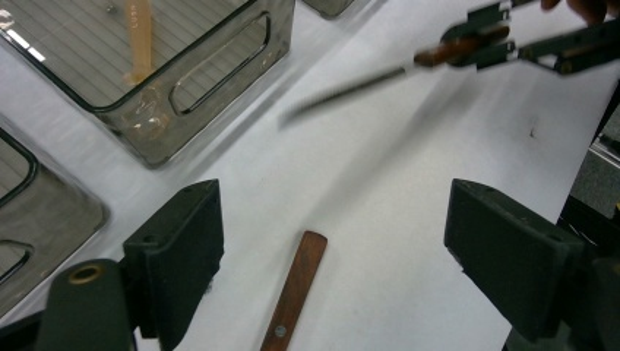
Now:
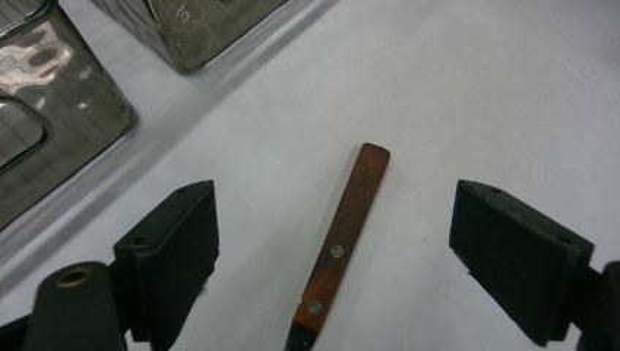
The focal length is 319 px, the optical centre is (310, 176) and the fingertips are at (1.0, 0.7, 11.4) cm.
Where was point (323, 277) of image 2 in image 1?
[269, 350]
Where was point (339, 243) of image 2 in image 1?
[283, 323]
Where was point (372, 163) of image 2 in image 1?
[311, 250]
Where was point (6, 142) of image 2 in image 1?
out of view
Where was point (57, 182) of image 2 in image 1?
[42, 276]
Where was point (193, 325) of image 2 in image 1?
out of view
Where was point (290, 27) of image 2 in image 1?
[244, 117]
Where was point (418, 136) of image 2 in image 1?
[353, 220]
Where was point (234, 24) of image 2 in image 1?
[195, 118]
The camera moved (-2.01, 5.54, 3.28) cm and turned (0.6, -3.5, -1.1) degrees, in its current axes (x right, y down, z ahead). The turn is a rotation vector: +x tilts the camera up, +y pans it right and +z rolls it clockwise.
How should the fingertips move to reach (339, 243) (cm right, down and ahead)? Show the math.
In image 1: (283, 323)
Lens distortion: small
Corrected for the turn = (283, 323) rotated by (-0.6, 3.5, 1.1) degrees = (300, 326)
Disparity in y = 326 - 243 = 83 px
Pixels from centre = 326 - 176 = 150 px
Depth = (focal length * move down - pixels from centre * move ahead) / disparity = (319 * 5.54 - 150 * 3.28) / 83 = (1767.26 - 492) / 83 = 1275.26 / 83 = 15.4 cm
Right of the camera = (x - centre x) * depth / focal length = (339 - 310) * 15.4 / 319 = 1.4 cm
Down from the camera = (y - centre y) * depth / focal length = (243 - 176) * 15.4 / 319 = 3.2 cm
Offset = (right, down, depth) - fingertips = (1.4, 3.2, 15.4) - (1.0, 0.7, 11.4) = (0.4, 2.5, 4.0) cm
Between the fingers? no
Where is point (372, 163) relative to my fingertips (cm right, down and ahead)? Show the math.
In image 1: (311, 250)
Lens distortion: small
Corrected for the turn = (311, 250) rotated by (-0.6, 3.5, 1.1) degrees = (329, 254)
Disparity in y = 254 - 163 = 91 px
Pixels from centre = 254 - 176 = 78 px
Depth = (focal length * move down - pixels from centre * move ahead) / disparity = (319 * 5.54 - 78 * 3.28) / 91 = (1767.26 - 255.84) / 91 = 1511.42 / 91 = 16.6 cm
Right of the camera = (x - centre x) * depth / focal length = (372 - 310) * 16.6 / 319 = 3.2 cm
Down from the camera = (y - centre y) * depth / focal length = (163 - 176) * 16.6 / 319 = -0.7 cm
Offset = (right, down, depth) - fingertips = (3.2, -0.7, 16.6) - (1.0, 0.7, 11.4) = (2.2, -1.4, 5.2) cm
Between the fingers? no
